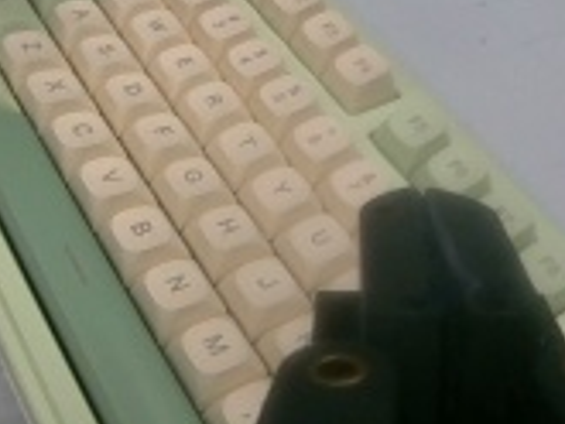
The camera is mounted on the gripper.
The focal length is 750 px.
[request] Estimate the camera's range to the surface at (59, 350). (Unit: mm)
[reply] Approx. 177 millimeters
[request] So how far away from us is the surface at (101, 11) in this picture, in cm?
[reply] Approx. 24.3 centimeters
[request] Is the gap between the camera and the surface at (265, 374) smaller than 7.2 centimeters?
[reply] No
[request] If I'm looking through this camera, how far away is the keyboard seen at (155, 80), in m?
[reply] Approx. 0.231 meters
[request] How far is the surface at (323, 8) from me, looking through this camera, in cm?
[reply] Approx. 24.9 centimeters
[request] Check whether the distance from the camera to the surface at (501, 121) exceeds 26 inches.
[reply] No
